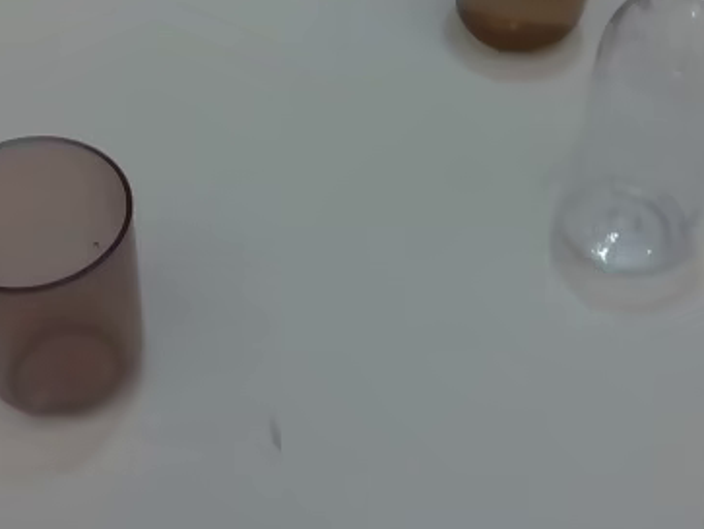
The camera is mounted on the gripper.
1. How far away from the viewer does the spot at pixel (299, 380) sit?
It's about 17.6in away.
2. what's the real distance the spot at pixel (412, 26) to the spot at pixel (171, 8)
They're about 4.7in apart.
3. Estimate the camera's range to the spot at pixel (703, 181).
17.7in.
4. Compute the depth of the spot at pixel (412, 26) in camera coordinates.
The camera is 22.8in from the spot at pixel (412, 26).
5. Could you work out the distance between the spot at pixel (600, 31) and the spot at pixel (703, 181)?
Somewhere around 6.3in.
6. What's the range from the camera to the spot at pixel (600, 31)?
Depth: 23.0in.
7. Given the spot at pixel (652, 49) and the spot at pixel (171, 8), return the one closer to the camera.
The spot at pixel (652, 49) is closest.
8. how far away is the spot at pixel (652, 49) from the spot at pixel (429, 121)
About 5.8in apart.
